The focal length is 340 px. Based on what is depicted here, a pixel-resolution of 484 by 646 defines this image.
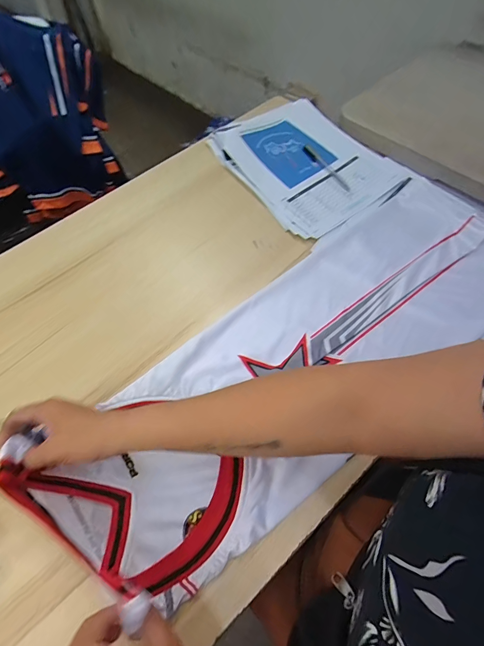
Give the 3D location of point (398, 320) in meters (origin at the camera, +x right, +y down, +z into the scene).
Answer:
(0.219, -0.003, 0.479)

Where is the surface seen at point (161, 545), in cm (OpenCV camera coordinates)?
(-8.7, 24.1, 37.1)

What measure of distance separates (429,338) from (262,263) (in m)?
0.269

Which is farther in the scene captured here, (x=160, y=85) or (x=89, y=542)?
(x=160, y=85)

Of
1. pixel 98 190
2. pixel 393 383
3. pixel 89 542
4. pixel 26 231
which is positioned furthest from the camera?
pixel 26 231

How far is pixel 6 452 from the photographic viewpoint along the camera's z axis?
13.08 inches

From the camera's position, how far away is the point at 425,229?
1.800 feet

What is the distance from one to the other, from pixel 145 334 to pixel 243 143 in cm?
39.4

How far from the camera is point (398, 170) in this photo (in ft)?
1.978

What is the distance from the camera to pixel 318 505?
1.294 feet

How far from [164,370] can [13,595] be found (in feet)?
0.916

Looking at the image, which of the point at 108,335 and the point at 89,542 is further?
the point at 108,335

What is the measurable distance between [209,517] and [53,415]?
0.663 feet

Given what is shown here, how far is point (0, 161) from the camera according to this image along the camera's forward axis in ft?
2.873

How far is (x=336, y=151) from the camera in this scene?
0.694m

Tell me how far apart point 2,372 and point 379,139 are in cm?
72.2

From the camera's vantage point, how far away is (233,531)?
374 millimetres

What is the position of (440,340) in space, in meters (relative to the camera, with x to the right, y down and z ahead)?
(0.272, 0.024, 0.469)

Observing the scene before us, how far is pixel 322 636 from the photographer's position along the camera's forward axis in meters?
0.324

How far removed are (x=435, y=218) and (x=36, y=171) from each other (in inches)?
38.04

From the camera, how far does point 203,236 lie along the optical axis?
22.25 inches

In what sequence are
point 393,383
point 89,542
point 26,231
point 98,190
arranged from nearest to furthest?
point 393,383 < point 89,542 < point 98,190 < point 26,231
